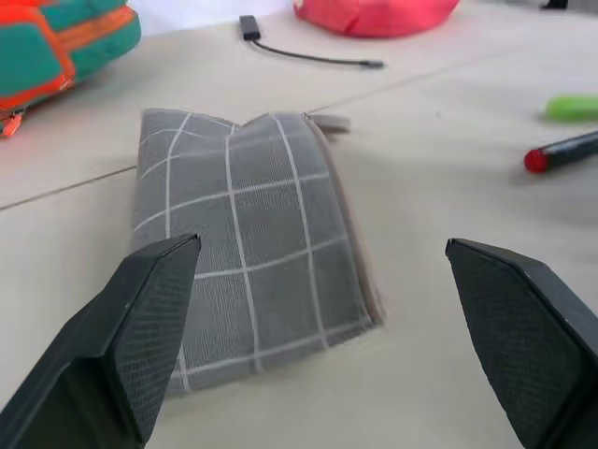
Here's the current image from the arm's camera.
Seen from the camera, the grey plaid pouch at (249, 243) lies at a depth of 16.9 cm.
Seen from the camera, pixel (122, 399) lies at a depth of 6.0 cm.
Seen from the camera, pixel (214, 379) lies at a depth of 14.3 cm.
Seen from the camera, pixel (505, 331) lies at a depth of 7.4 cm.
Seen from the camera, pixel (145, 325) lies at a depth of 6.7 cm.
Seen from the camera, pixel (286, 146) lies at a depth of 19.6 cm.
